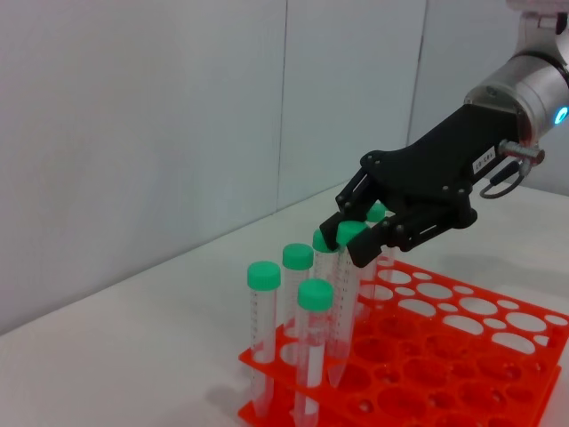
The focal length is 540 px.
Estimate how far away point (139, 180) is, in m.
0.530
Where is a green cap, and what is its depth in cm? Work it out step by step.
Position in the image: (315, 291)
Edges: (298, 294), (332, 294)
Size in the image = 332 - 298 = 34 px
True size ~ 2.0 cm
Distance from the camera = focal length * true size / size in the image = 540 * 2.0 / 34 = 31.8 cm
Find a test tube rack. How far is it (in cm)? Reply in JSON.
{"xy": [449, 353], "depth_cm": 38.5}
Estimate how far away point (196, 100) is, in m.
0.559
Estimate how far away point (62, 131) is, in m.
0.453
